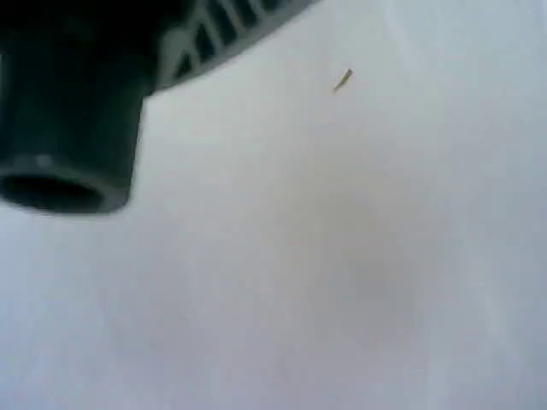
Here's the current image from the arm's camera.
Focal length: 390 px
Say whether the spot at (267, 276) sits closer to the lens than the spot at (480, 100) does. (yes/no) No
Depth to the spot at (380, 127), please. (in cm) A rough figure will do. 18
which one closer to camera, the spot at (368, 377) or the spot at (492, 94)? spot at (492, 94)
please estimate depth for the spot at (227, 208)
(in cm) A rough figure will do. 20
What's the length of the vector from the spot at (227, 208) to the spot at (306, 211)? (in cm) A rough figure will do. 4
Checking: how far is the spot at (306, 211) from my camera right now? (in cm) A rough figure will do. 19
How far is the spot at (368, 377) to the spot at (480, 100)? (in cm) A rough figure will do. 15
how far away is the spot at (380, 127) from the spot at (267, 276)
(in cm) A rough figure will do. 9
